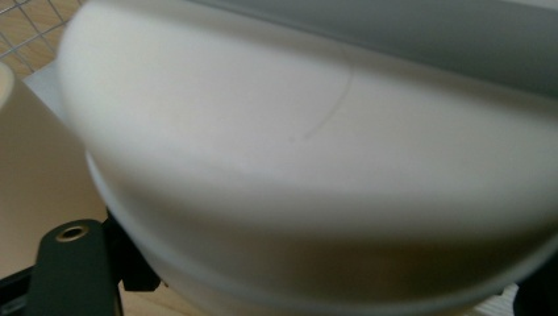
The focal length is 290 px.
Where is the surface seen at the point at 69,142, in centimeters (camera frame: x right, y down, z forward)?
(-10.0, -0.7, 13.6)

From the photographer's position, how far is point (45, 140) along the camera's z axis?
0.411 feet

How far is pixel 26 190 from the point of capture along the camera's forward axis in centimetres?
12.0

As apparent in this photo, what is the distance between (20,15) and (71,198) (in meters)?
0.382

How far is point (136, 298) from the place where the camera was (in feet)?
0.469

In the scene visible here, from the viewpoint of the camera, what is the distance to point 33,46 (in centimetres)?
31.6

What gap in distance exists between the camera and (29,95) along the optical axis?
122 mm

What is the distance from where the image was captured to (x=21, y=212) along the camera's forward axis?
12.1 centimetres

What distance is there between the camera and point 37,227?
4.96 inches

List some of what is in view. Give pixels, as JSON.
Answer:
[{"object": "white bowl", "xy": [316, 163]}]

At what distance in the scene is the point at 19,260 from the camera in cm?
11.4

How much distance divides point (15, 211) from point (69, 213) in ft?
0.079

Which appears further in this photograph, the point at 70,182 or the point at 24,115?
the point at 70,182

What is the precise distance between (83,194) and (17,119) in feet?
0.152

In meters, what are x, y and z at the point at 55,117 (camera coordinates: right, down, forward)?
(-0.098, -0.018, 0.124)
